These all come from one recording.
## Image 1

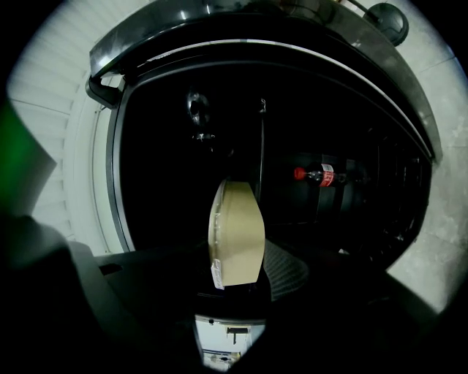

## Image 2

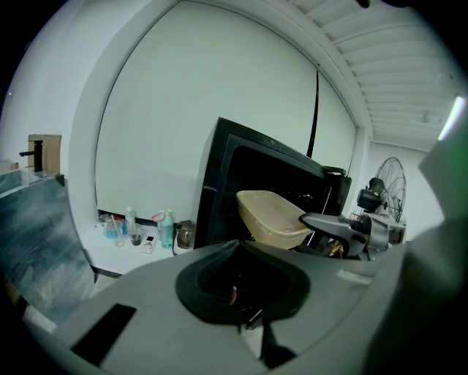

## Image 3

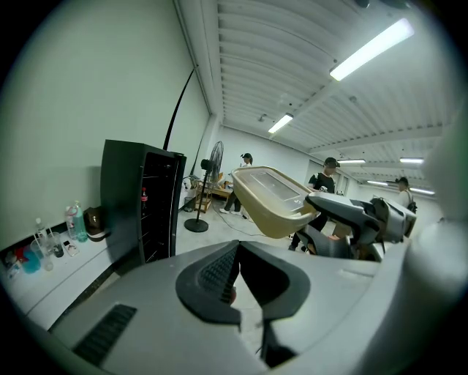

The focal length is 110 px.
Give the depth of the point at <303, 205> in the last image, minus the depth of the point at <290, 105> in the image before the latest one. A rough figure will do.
-0.67 m
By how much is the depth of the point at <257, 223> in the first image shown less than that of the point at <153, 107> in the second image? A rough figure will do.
0.39 m
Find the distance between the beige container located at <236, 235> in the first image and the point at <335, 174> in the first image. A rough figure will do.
0.29 m
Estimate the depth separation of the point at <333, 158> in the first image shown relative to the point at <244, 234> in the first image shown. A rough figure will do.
0.25 m
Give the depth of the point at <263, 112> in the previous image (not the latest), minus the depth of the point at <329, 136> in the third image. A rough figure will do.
-1.99 m
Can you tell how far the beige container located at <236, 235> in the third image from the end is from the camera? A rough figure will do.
0.09 m
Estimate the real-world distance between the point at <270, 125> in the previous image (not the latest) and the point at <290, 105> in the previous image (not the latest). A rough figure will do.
0.34 m
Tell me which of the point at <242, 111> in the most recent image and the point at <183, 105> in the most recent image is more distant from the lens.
the point at <242, 111> in the most recent image
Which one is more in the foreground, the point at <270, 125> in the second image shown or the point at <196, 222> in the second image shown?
the point at <196, 222> in the second image shown
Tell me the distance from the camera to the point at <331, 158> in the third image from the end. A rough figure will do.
0.34 m
